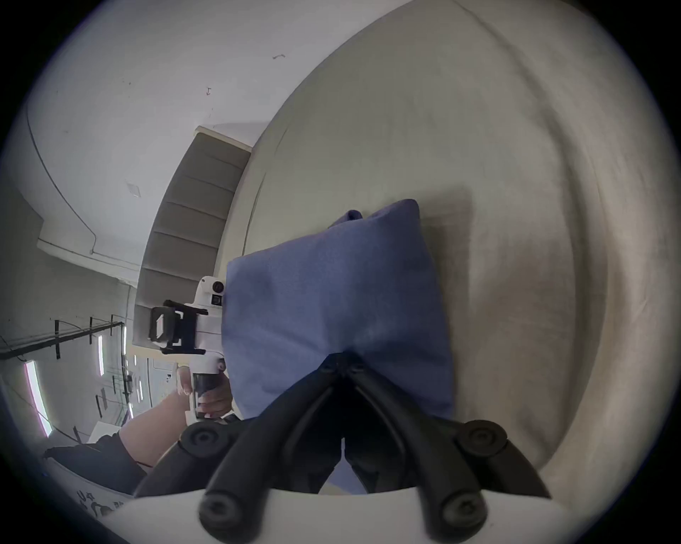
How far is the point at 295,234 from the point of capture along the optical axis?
0.214 meters

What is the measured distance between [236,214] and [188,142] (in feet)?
2.956

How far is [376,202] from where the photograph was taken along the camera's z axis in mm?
134

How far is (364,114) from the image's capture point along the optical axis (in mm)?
174

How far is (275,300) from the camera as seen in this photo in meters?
0.138

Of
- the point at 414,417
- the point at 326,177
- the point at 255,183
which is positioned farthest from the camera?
the point at 255,183

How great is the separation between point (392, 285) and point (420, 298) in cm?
1.5

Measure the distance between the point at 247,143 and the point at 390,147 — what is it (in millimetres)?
1232

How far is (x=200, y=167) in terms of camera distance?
2.549ft

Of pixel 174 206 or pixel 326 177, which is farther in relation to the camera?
pixel 174 206

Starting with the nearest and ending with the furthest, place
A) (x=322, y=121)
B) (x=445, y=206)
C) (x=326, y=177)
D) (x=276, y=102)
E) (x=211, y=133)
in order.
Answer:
(x=445, y=206)
(x=326, y=177)
(x=322, y=121)
(x=276, y=102)
(x=211, y=133)

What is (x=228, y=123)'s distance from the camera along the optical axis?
80.1 cm

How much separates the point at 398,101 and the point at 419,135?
2.64 inches

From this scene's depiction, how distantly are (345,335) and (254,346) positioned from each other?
9.2cm

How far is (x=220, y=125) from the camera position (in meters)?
0.803

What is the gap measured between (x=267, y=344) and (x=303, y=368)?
3.9 cm

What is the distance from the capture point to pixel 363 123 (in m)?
0.171

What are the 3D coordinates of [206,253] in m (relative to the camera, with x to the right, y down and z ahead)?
(-0.609, -0.085, 0.788)

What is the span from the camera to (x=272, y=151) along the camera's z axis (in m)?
0.455

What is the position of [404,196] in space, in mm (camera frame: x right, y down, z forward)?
(40, -48, 117)

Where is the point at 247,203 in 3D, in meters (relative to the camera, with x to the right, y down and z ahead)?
(-0.250, -0.187, 0.487)

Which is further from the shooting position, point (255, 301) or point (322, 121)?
point (322, 121)

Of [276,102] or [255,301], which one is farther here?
[276,102]
